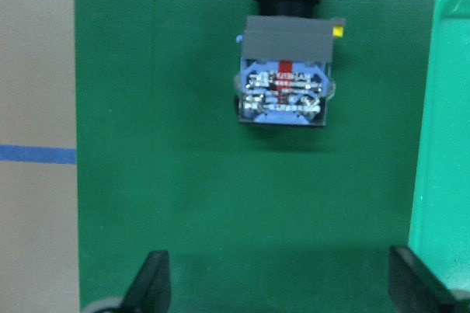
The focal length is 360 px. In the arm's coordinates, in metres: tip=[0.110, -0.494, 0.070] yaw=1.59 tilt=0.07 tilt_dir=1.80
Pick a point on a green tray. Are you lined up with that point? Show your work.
Green tray: at (454, 212)
Where the gripper would land: (274, 249)
Error right in the picture ≈ 0.130 m
Error up in the picture ≈ -0.009 m (measured in the arm's xy plane; from this camera angle, the point appears above the landing spot)
Picture right, in the arm's axes = (cos(yaw), sin(yaw)) = (cos(1.59), sin(1.59)) = (-0.019, 1.000)
Picture up, in the arm's axes = (-sin(yaw), cos(yaw)) = (-1.000, -0.019)
Move = error right × picture right + error up × picture up = 0.130 × (-0.019, 1.000) + (-0.009) × (-1.000, -0.019) = (0.007, 0.130) m
New position = tip + move = (0.110, -0.494) + (0.007, 0.130) = (0.117, -0.364) m
Distance to move = √(0.007² + 0.130²) = 0.130 m
Lined up (within 0.02 m)? 0.130 ≥ 0.02, so no
